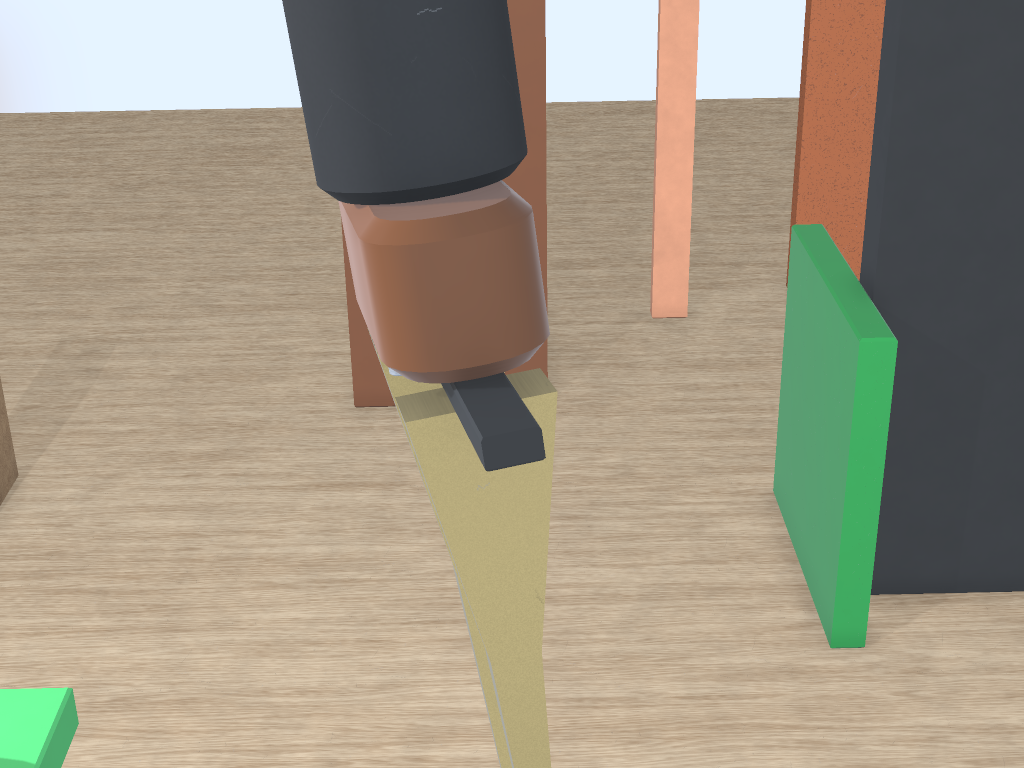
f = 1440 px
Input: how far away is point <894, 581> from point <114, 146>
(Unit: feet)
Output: About 10.7 feet
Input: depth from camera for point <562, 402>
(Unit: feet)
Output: About 9.5 feet
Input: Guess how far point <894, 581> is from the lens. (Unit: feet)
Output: About 7.4 feet
